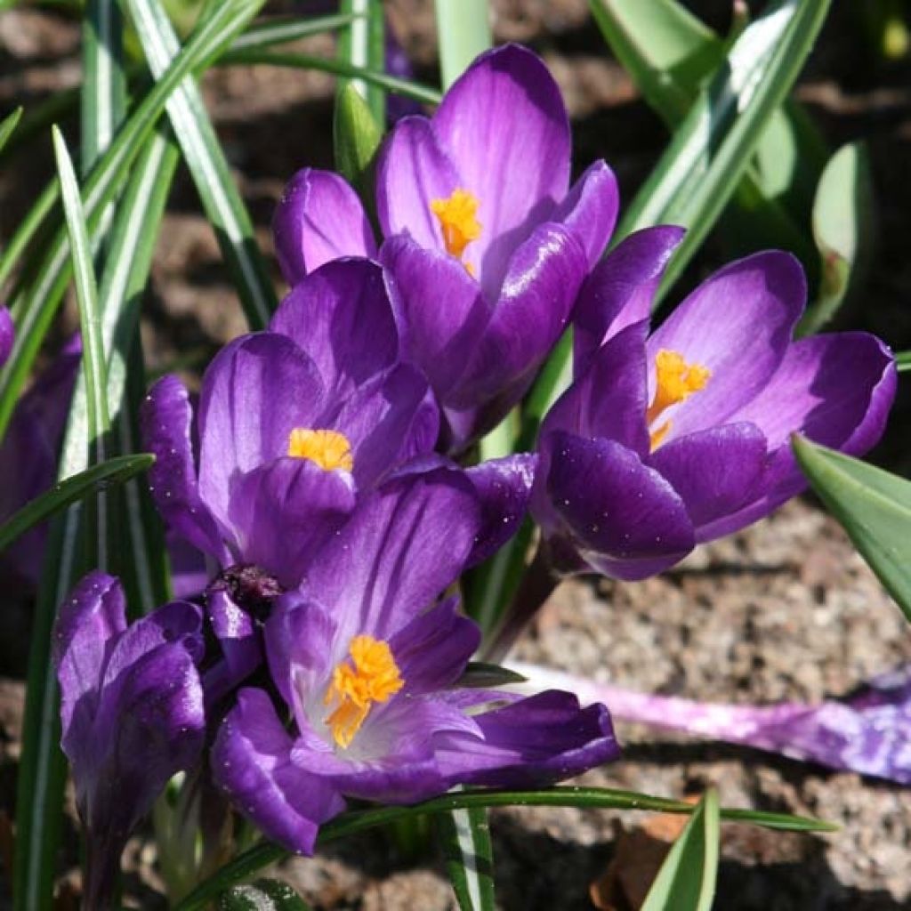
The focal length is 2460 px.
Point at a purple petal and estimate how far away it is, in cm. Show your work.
Position in the image: (505, 150)
Edge pixels: (495, 298), (507, 44)
Span in the image = √((507 − 495)² + (298 − 44)²) = 254 px
Actual span ≈ 4.2 cm
Distance from the camera = focal length × actual span / span in the image = 2460 × 4.2 / 254 = 40.7 cm
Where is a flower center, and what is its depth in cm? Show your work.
Position in the image: (361, 686)
Edge pixels: (335, 742), (382, 640)
Span in the image = √((382 − 335)² + (742 − 640)²) = 112 px
Actual span ≈ 1.6 cm
Distance from the camera = focal length × actual span / span in the image = 2460 × 1.6 / 112 = 35.1 cm
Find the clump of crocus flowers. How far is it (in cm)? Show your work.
Position in the image: (400, 499)
Edge pixels: (87, 825), (681, 231)
Span in the image = √((681 − 87)² + (825 − 231)²) = 840 px
Actual span ≈ 12.5 cm
Distance from the camera = focal length × actual span / span in the image = 2460 × 12.5 / 840 = 36.6 cm
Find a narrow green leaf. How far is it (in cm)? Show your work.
Position in the image: (334, 68)
Edge pixels: (220, 58), (442, 96)
Span in the image = √((442 − 220)² + (96 − 58)²) = 225 px
Actual span ≈ 4.4 cm
Distance from the camera = focal length × actual span / span in the image = 2460 × 4.4 / 225 = 48.1 cm
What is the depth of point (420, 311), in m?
0.38
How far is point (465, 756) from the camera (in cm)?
35.3
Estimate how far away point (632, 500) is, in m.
0.36
